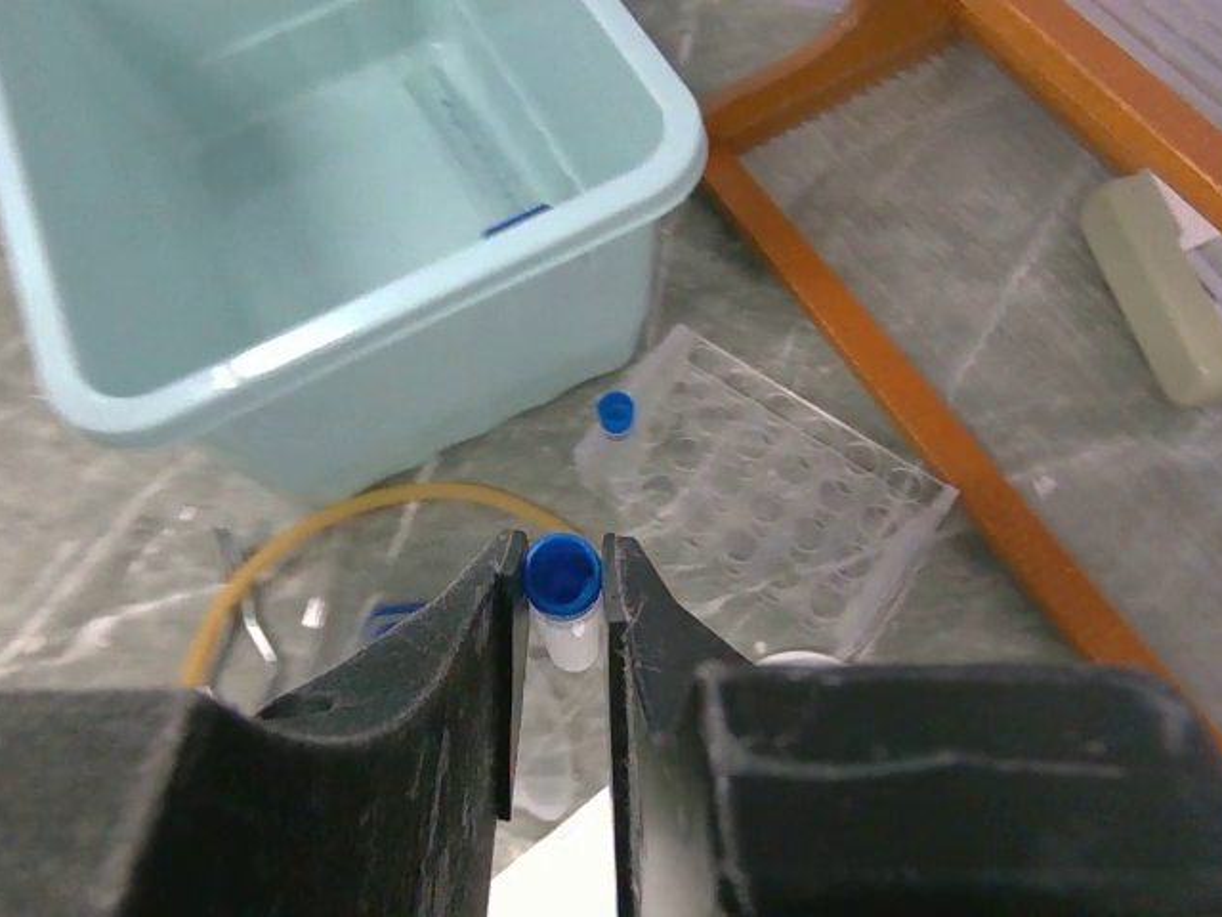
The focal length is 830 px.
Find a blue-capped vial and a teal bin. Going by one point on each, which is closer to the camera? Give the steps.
Blue-capped vial: at (564, 558), depth: about 13.6 cm
Teal bin: at (333, 191), depth: about 43.8 cm
Comparison: 13.6 < 43.8
Closer: blue-capped vial
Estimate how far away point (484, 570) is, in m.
0.124
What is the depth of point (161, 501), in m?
0.380
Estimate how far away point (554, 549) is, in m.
0.135
